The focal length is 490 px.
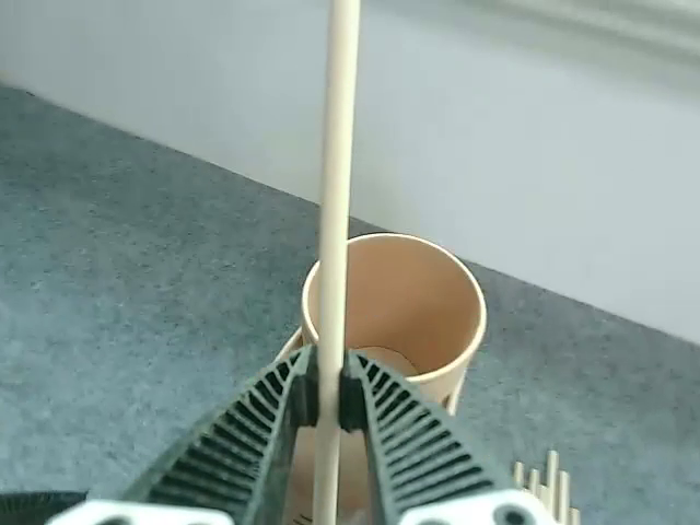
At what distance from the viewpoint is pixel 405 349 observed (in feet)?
0.91

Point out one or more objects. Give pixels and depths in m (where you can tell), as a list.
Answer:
- paper cup [410,301]: 0.252 m
- wooden chopstick [336,219]
- pale wall [525,143]: 0.391 m

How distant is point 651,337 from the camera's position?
1.458 ft

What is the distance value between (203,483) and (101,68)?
0.57 meters

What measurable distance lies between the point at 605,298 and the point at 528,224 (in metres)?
0.10

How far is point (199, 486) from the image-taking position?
0.269 ft

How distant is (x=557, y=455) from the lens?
1.173 ft

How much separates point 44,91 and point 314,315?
1.898 ft

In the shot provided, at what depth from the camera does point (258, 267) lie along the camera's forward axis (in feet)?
1.49

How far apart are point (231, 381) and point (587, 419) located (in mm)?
274

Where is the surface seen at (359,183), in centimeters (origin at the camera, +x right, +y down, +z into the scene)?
(-0.4, -7.9, 48.5)

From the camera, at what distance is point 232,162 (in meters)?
0.54

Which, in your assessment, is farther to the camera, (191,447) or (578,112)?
(578,112)

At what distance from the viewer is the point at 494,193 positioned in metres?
0.43

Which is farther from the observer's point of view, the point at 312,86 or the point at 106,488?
the point at 312,86

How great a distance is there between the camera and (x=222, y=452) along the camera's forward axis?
0.09 metres

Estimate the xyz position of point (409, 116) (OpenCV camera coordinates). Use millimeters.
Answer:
(39, -124, 419)

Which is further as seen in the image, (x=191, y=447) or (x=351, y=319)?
(x=351, y=319)
